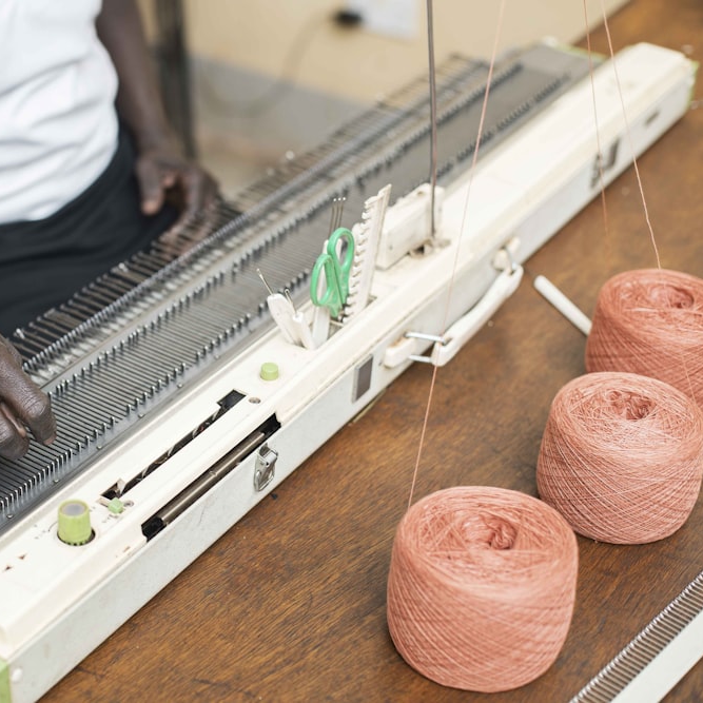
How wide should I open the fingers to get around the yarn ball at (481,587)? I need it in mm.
About 125 millimetres across.
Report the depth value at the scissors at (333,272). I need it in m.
Depth: 1.484 metres.
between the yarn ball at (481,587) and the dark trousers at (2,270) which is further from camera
I'd go with the dark trousers.
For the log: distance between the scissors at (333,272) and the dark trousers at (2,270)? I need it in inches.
18.2 inches or so.
